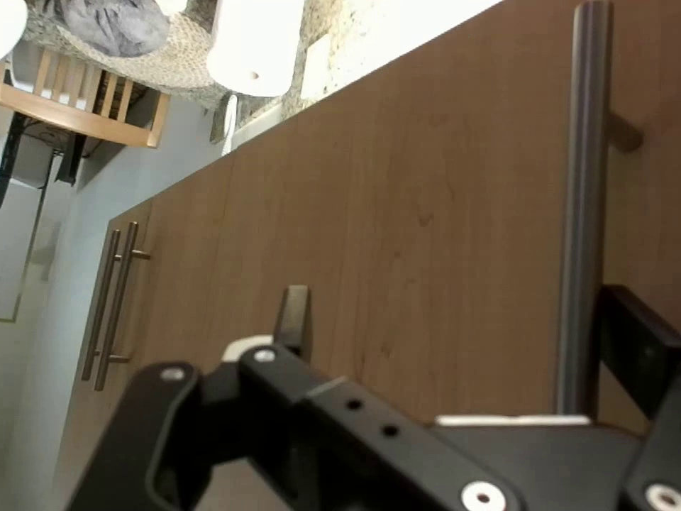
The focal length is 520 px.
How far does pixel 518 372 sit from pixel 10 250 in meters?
4.307

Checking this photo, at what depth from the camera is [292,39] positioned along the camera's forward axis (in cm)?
98.1

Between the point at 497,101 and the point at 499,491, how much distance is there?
0.200 metres

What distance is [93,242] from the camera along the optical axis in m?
2.921

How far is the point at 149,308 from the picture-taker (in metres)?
0.611

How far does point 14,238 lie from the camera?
3.778 metres

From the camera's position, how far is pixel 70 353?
9.315ft

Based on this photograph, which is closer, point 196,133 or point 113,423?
point 113,423

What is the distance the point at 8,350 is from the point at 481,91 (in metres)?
4.315

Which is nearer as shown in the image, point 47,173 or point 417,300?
point 417,300

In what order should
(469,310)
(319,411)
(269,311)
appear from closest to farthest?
(319,411) → (469,310) → (269,311)

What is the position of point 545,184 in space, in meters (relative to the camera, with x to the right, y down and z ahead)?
(0.081, -0.028, 0.203)

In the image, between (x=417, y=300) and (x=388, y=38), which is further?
(x=388, y=38)

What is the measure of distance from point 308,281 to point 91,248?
2923mm

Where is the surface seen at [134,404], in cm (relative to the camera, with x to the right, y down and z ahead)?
(-3.9, 2.8, 9.9)

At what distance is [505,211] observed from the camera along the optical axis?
217mm

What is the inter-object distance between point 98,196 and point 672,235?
3279 mm

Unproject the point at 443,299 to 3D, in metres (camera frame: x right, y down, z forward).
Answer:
(0.047, 0.020, 0.234)

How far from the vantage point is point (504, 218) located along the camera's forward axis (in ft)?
0.710

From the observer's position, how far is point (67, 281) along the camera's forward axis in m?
3.361

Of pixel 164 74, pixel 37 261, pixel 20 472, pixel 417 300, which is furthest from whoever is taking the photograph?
pixel 37 261

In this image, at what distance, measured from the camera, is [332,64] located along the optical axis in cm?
100.4

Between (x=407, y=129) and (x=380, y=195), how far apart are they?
39 millimetres
